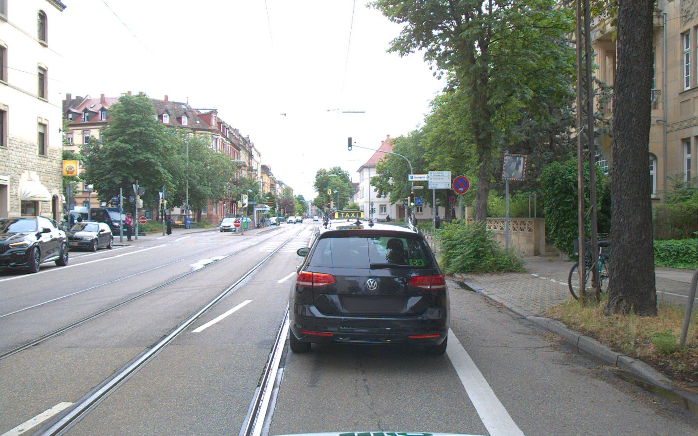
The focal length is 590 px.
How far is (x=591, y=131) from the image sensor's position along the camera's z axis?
9435mm

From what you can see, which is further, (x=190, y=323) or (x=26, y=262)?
(x=26, y=262)

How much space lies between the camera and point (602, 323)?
7.89 m

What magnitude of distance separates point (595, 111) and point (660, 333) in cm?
372

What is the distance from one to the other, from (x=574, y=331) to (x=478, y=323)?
59.4 inches

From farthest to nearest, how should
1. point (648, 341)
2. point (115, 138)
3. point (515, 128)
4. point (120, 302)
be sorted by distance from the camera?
point (115, 138)
point (515, 128)
point (120, 302)
point (648, 341)

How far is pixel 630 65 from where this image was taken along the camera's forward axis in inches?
329

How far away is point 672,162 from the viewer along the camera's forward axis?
945 inches

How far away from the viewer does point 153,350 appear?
22.7 ft

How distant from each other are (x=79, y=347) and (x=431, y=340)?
14.0ft

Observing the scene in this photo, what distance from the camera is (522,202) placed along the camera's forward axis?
26690 millimetres

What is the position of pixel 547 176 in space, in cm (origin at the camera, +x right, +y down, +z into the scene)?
(642, -122, 1955)

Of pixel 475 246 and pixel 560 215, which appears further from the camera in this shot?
pixel 560 215

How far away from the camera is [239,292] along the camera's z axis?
12098mm

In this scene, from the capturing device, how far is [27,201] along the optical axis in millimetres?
34958

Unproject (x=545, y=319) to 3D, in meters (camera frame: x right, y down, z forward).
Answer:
(2.93, 1.54, 9.00)

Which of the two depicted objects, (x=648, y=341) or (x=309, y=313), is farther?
(x=648, y=341)

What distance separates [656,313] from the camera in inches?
316

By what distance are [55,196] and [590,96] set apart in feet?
126

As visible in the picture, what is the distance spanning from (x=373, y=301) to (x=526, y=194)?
77.5 ft

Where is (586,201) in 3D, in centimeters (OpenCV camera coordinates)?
(371, -20, 939)

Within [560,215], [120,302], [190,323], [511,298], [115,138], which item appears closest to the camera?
[190,323]

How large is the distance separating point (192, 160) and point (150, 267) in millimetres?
61220
